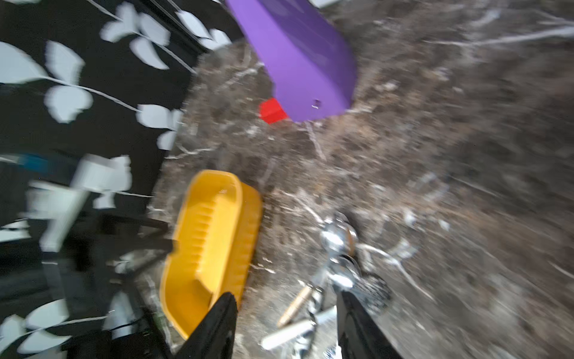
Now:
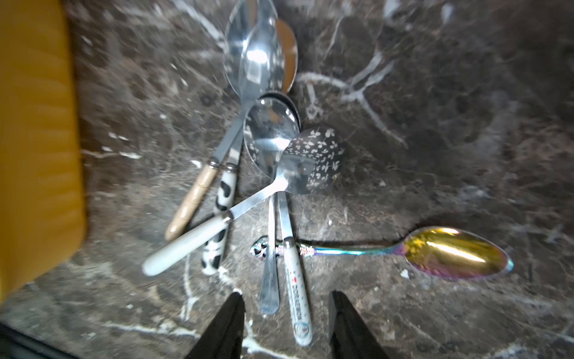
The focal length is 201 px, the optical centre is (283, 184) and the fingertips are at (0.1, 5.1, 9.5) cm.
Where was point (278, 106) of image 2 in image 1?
[346, 261]
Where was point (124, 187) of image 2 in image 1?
[262, 287]
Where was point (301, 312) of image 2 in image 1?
out of view
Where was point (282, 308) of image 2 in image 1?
out of view
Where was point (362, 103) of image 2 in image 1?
[399, 267]
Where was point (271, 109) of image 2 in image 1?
[340, 264]
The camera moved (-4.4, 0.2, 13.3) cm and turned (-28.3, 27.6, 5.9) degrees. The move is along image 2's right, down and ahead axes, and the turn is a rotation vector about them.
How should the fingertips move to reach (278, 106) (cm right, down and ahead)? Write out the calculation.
Match in image 1: (346, 261)
Lens distortion: small, but non-square pixels can throw off triangulation
Depth by eye ≈ 12.3 cm
Right of the camera ≈ -0.3 cm
Down from the camera ≈ -4.4 cm
Offset = (right, down, depth) - fingertips = (-0.3, -4.4, 12.3) - (0.1, 5.1, 9.5) = (-0.4, -9.5, 2.8) cm
Between the fingers? no
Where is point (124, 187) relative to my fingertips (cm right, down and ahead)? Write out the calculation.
Match in image 1: (262, 287)
Lens distortion: small
Without the rotation = (262, 287) rotated by (28.3, -27.6, -5.9) degrees = (165, 192)
Parallax in x = 165 - 124 = 41 px
Pixels from centre = 165 - 283 = -118 px
Depth = (focal length · move right - pixels from centre · move ahead) / parallax = (201 · (-4.4) - (-118) · 13.3) / 41 = (-884.4 - (-1569.4)) / 41 = 685 / 41 = 16.7 cm
Right of the camera = (x - centre x) · depth / focal length = (124 - 283) · 16.7 / 201 = -13.2 cm
Down from the camera = (y - centre y) · depth / focal length = (187 - 184) · 16.7 / 201 = 0.2 cm
Offset = (right, down, depth) - fingertips = (-13.2, 0.2, 16.7) - (0.1, 5.1, 9.5) = (-13.3, -4.9, 7.2) cm
Between the fingers? no
